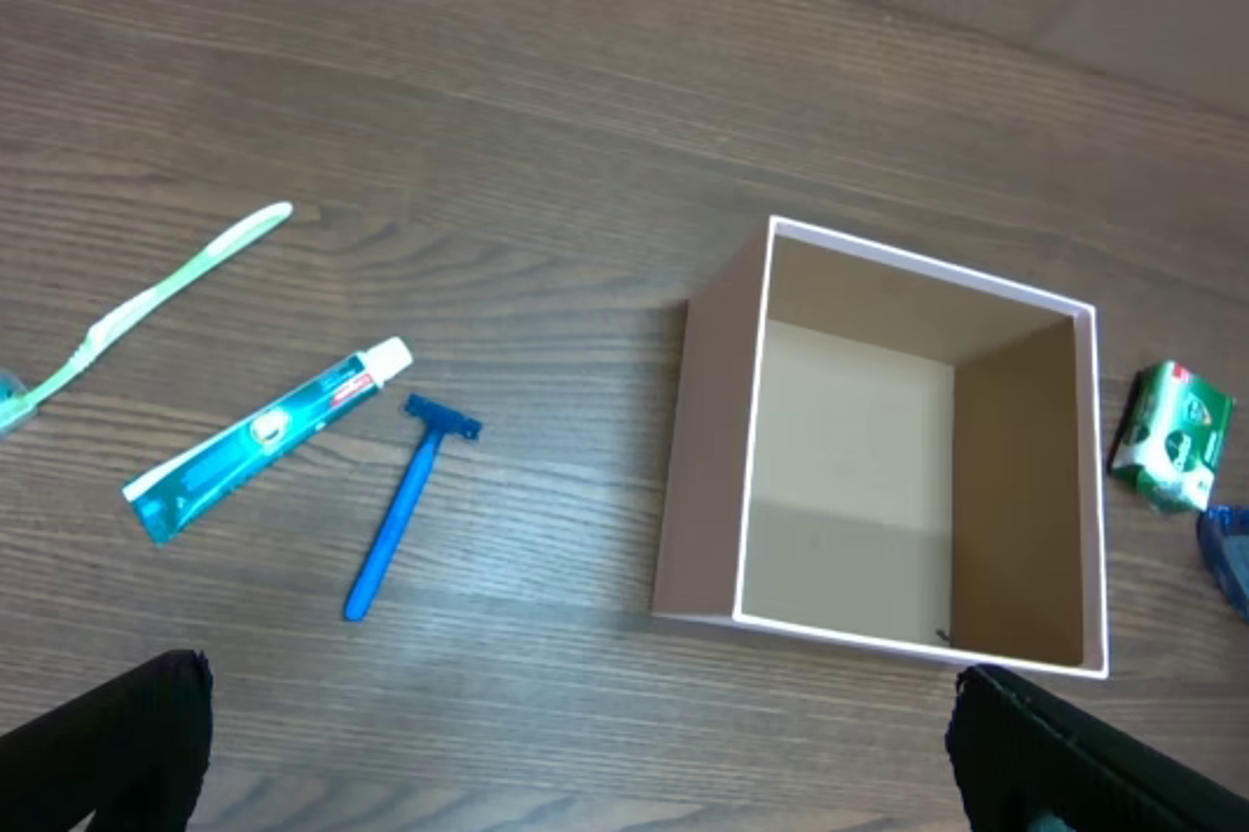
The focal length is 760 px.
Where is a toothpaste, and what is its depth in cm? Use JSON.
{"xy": [174, 491], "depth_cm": 35.2}
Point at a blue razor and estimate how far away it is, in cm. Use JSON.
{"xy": [445, 421], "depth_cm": 38.9}
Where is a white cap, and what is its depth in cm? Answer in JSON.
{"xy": [387, 358], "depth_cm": 38.0}
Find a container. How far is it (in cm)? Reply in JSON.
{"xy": [880, 527], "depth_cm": 44.6}
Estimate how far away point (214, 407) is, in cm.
37.4
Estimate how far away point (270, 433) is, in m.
0.361
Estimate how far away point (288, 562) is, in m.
0.365
